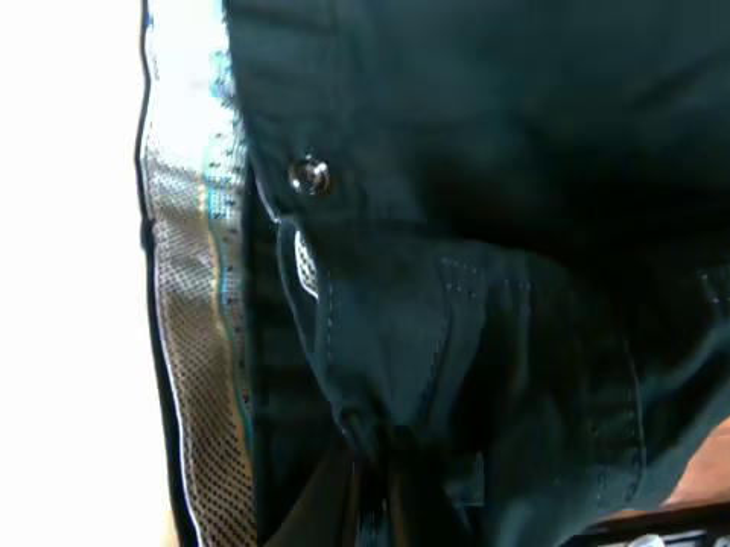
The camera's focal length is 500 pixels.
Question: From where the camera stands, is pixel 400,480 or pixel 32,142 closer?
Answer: pixel 400,480

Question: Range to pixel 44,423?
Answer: 25.2 cm

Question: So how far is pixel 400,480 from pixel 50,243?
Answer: 20.1 cm

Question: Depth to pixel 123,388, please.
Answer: 25.0 cm

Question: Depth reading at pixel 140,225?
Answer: 21.0 cm

